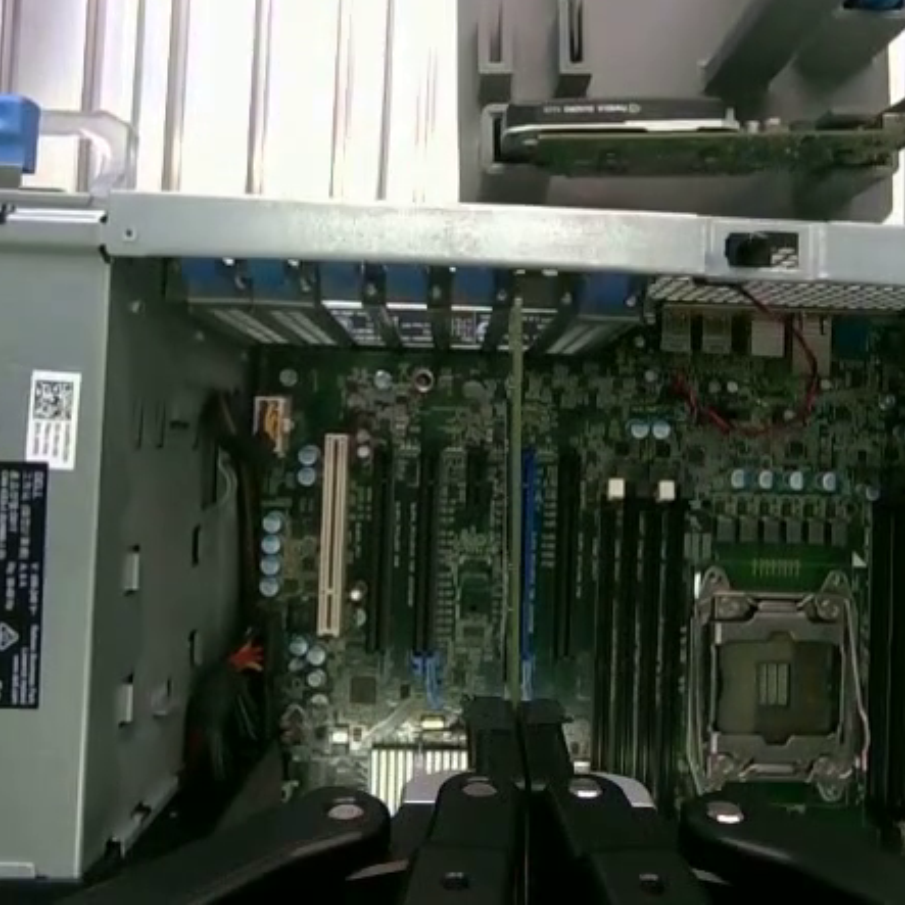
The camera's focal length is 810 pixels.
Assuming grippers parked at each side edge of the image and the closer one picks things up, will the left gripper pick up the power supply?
yes

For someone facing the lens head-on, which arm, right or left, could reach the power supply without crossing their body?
right

